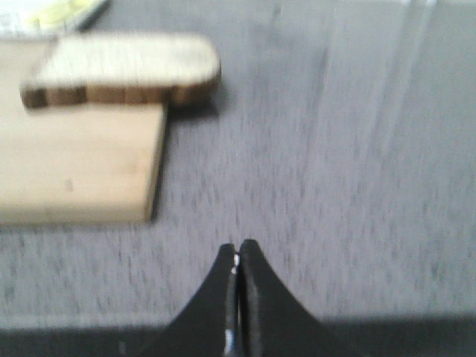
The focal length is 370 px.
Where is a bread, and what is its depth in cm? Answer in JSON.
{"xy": [128, 68], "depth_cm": 28.4}
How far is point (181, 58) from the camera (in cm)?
30.6
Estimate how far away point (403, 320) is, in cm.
16.2
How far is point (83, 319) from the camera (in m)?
0.154
